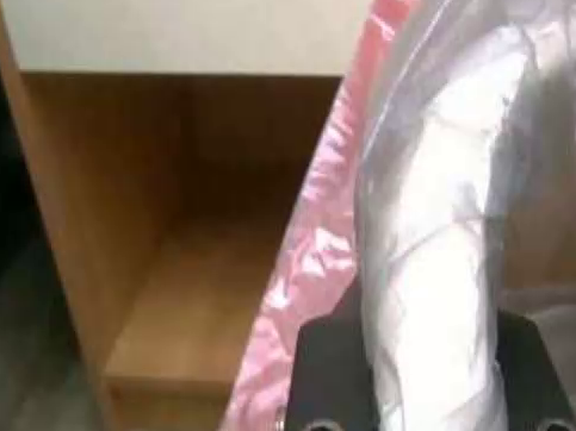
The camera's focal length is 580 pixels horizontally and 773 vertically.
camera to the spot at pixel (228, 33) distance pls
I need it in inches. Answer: 15 inches
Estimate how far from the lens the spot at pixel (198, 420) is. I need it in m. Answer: 0.55 meters
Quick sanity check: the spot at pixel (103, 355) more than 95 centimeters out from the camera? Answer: Nope
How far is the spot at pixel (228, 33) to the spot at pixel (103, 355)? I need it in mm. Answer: 266 millimeters
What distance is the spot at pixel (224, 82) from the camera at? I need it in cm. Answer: 73 centimeters
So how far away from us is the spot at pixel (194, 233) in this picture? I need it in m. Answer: 0.66 meters
